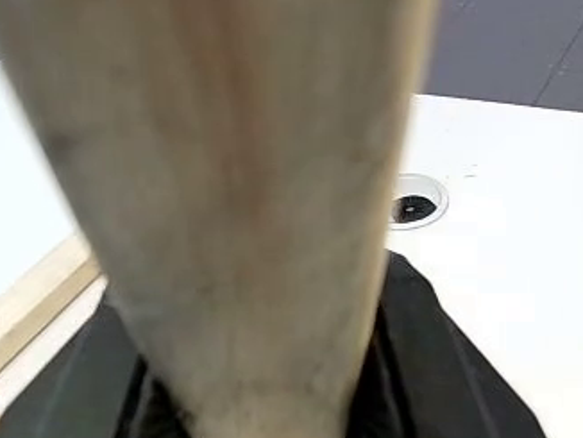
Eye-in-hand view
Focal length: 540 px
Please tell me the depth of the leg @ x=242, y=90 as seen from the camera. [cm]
4.0 centimeters
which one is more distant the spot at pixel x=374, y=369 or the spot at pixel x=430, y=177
the spot at pixel x=430, y=177
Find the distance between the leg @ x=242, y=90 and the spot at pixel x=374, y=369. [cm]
4.0 centimeters
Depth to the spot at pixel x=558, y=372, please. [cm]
24.6 centimeters
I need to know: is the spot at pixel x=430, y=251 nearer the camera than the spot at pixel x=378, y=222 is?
no
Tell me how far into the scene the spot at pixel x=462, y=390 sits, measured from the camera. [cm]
6.1 centimeters
